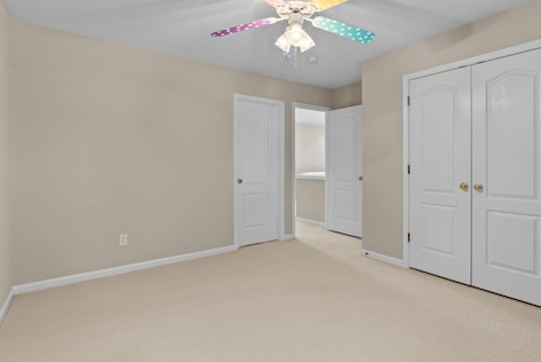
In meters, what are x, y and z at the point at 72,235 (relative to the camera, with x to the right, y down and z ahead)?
(-1.93, 0.52, 3.39)

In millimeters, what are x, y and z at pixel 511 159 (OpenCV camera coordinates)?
(2067, -184, 2705)

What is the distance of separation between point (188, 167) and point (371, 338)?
110 inches

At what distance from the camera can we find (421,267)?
11.5ft

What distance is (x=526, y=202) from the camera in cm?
263

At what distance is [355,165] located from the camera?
508cm

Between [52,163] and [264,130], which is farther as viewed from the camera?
[264,130]

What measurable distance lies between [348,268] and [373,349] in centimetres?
160

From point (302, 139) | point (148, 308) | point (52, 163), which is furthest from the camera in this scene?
point (302, 139)

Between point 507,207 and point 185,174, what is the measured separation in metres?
3.35

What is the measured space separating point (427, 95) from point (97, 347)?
11.6 feet

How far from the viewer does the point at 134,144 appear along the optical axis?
369cm

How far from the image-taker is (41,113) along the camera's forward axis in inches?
126

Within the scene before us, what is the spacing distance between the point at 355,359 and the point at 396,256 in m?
2.03

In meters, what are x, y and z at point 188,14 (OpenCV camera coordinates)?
(-0.71, -1.45, 2.83)

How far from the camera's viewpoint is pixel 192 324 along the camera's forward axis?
2451mm

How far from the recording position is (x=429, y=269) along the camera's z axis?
11.2ft

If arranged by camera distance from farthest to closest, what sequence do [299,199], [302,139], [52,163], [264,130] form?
[302,139] → [299,199] → [264,130] → [52,163]

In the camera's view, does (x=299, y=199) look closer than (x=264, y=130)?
No

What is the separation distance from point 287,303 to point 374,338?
31.6 inches

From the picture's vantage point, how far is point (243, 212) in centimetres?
464

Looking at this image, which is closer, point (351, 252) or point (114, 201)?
point (114, 201)

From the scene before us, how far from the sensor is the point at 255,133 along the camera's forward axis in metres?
4.69
